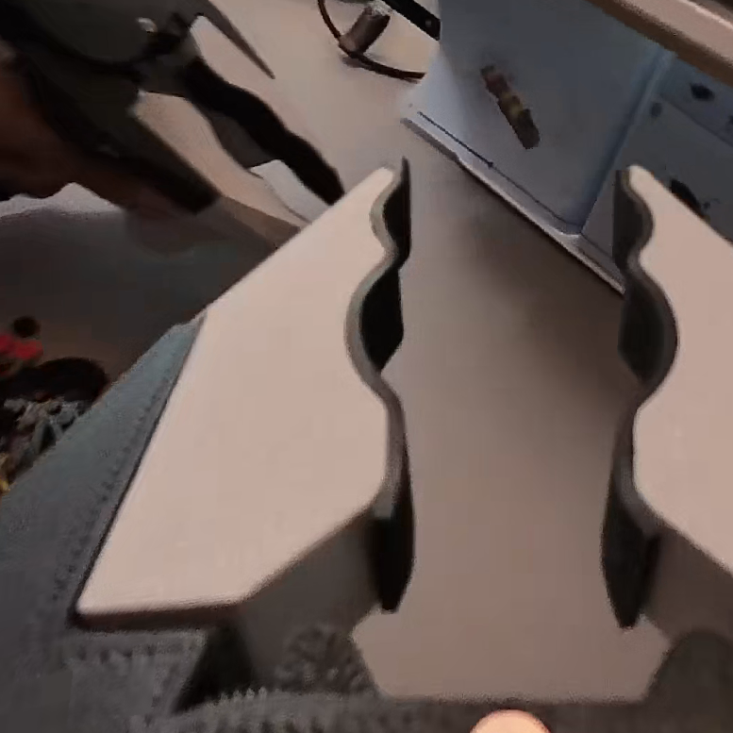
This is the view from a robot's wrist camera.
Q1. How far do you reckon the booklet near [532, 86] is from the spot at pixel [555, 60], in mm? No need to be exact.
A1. 20

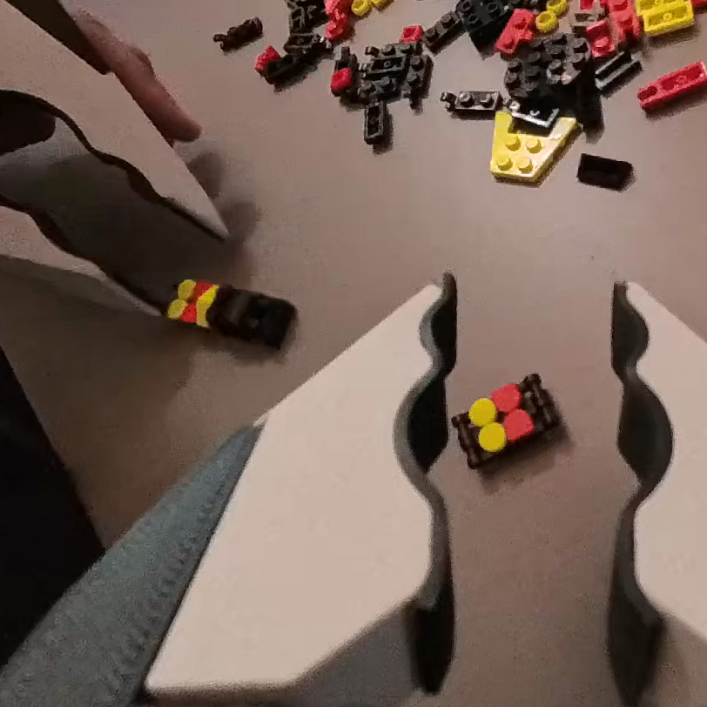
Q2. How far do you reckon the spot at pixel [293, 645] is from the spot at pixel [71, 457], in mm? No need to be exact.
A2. 243

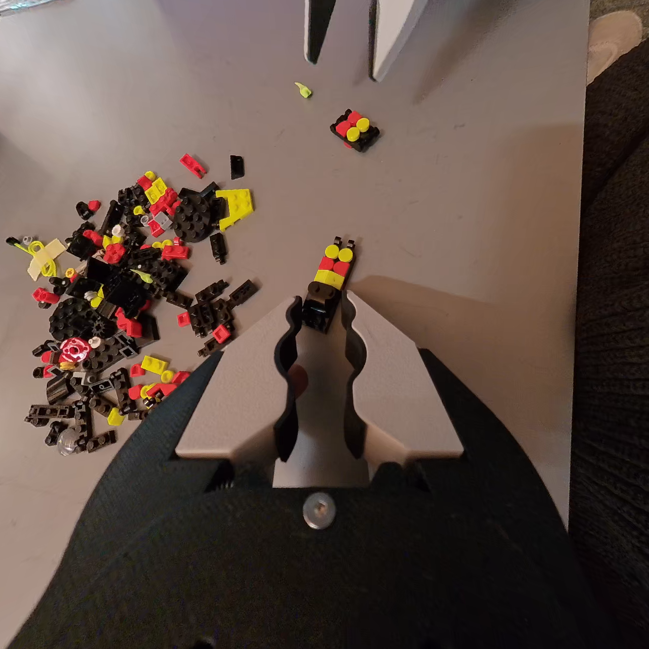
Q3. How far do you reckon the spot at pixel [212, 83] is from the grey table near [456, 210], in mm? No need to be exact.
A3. 217

